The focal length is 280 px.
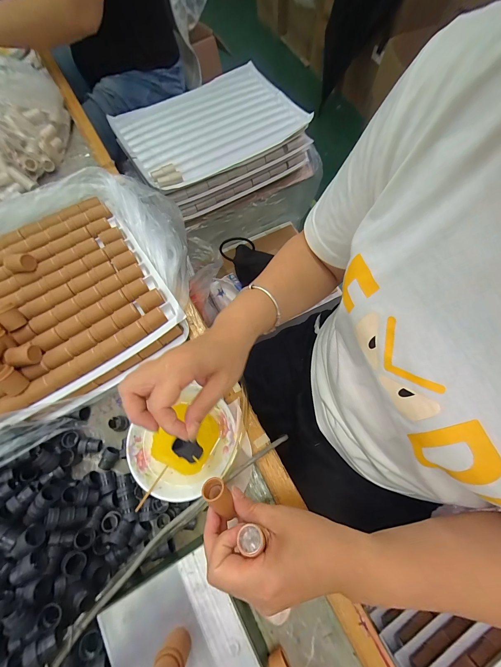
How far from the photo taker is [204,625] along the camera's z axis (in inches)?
10.63

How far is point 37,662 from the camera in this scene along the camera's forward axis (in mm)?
246

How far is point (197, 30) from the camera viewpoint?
118.7cm

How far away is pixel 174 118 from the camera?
2.432ft

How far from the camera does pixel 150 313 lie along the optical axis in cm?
39.0

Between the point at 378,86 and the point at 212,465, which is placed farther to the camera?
the point at 378,86

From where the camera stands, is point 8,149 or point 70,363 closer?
point 70,363

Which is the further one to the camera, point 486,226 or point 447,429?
point 447,429

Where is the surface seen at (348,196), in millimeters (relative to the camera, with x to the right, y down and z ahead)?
(92, -129, 264)

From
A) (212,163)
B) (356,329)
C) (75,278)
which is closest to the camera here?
(356,329)

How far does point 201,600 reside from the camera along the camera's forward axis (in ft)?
0.905

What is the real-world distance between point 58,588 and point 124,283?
356 millimetres

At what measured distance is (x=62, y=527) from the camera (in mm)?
304

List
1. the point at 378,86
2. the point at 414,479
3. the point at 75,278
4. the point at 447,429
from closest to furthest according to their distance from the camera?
1. the point at 447,429
2. the point at 414,479
3. the point at 75,278
4. the point at 378,86

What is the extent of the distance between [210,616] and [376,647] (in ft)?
0.555

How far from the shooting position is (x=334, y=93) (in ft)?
5.429

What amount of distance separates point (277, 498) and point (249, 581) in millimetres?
132

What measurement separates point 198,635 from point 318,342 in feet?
1.141

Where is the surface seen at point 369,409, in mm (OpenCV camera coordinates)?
(132, 85, 313)

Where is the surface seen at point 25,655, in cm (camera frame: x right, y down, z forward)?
(-19.5, 28.0, 24.4)

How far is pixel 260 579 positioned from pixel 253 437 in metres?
0.158

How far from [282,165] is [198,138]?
0.779ft

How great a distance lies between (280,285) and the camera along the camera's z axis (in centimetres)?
33.4
